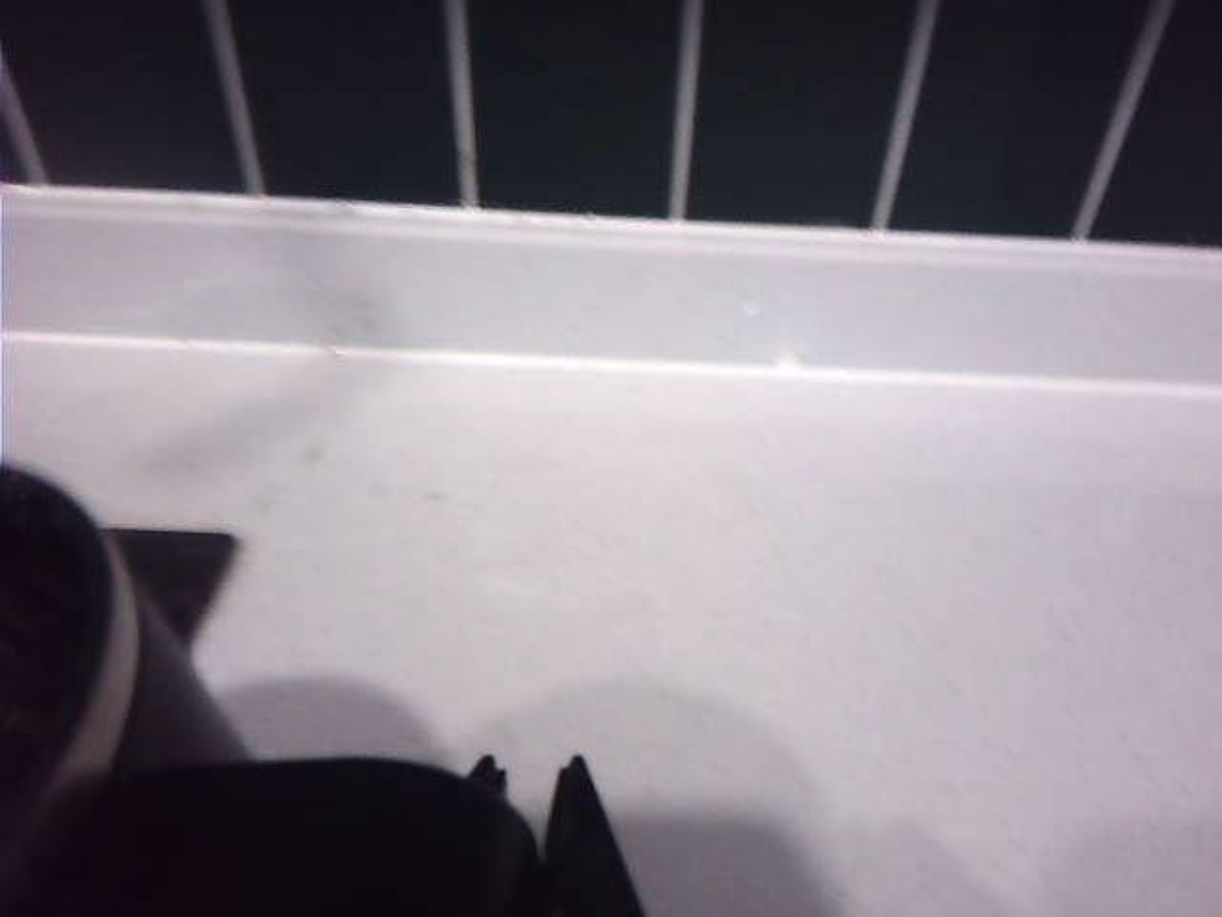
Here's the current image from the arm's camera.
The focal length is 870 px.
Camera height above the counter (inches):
7
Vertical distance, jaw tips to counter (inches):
4
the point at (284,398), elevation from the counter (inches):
0
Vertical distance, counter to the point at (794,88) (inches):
4
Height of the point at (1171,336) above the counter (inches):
1
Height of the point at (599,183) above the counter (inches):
3
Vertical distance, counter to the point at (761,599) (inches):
0
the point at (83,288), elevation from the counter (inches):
1
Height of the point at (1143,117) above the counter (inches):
4
